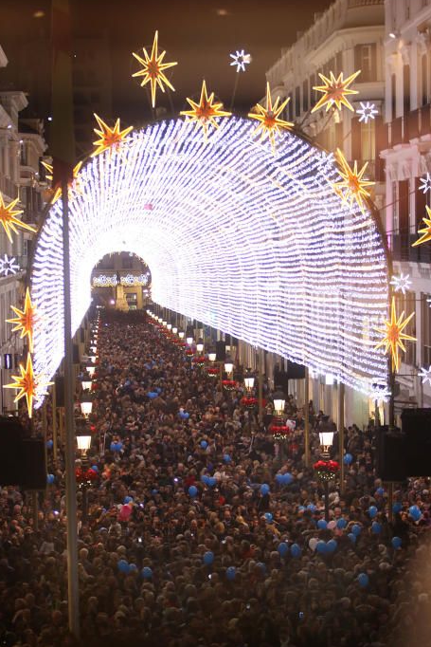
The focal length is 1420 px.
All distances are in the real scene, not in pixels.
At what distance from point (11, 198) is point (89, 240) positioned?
3286mm

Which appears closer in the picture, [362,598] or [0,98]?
[362,598]

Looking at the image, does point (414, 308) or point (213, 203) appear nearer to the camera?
point (414, 308)

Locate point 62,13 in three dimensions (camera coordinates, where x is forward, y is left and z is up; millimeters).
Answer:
(16009, 1727, 3482)

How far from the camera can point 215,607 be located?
14965 mm

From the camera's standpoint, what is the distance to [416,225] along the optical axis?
104 feet

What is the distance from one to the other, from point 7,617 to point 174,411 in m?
21.9

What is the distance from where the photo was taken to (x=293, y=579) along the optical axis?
16.3m

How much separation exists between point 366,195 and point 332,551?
6391 millimetres

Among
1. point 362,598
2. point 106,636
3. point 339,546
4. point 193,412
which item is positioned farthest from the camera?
point 193,412

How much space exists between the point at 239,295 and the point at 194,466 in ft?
71.7

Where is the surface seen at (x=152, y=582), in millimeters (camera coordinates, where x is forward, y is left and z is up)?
(16550, 738, -3002)

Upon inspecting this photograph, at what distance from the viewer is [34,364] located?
22.6 metres

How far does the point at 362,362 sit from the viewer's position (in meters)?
31.9

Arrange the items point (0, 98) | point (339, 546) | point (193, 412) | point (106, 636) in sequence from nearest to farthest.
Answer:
point (106, 636) < point (339, 546) < point (193, 412) < point (0, 98)

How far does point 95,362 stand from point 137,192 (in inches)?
280

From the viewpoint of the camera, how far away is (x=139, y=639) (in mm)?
11760

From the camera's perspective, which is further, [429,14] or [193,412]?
[193,412]

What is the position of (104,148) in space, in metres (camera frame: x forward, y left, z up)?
(21.06, 1.64, 2.59)

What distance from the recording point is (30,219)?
63.0m

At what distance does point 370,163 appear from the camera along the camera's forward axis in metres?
41.1

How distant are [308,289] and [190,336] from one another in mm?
26809

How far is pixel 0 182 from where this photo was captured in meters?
47.2
